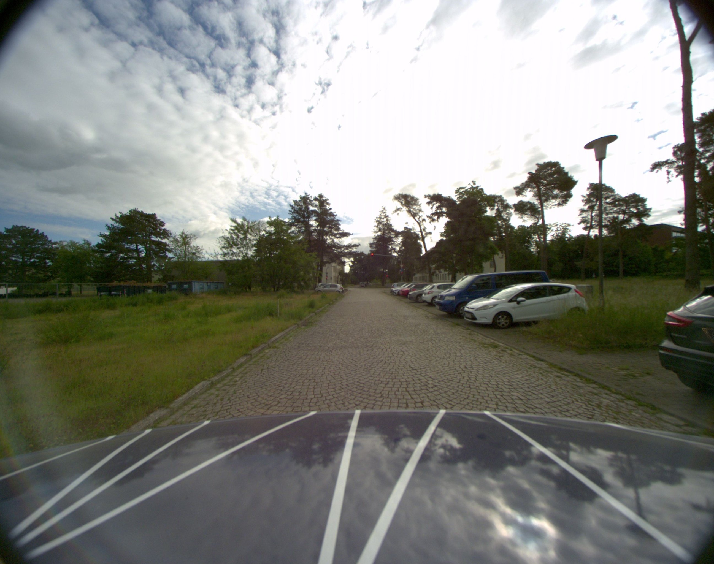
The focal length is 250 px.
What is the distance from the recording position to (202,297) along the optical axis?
2371 cm

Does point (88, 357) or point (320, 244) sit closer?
point (88, 357)

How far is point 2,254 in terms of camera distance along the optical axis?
176ft

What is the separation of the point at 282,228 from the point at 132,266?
39.8m

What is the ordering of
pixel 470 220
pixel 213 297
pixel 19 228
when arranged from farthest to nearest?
pixel 19 228 → pixel 470 220 → pixel 213 297

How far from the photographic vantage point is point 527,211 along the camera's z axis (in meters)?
52.1

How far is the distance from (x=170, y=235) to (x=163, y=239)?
617 cm

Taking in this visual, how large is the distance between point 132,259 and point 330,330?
62414 millimetres

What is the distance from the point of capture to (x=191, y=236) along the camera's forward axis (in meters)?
58.5

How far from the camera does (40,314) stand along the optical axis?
12.7 meters

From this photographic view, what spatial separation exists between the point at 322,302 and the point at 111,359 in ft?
43.8

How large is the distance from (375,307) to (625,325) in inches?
437

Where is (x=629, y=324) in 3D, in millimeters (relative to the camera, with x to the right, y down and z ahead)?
(6500, 962, 6025)

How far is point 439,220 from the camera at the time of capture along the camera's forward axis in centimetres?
3418

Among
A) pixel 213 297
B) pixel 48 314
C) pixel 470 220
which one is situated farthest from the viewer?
pixel 470 220

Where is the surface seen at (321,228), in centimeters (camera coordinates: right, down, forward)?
(-792, -1208, 5375)

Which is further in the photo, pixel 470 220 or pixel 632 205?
pixel 632 205

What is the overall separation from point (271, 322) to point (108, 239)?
5914 cm

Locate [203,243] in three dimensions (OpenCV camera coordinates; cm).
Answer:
(-3630, -965, 5895)

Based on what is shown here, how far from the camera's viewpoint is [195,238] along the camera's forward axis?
58558 millimetres

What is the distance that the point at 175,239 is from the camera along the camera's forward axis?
54656 mm

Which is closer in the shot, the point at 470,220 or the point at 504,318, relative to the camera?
the point at 504,318

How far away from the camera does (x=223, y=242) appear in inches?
1273
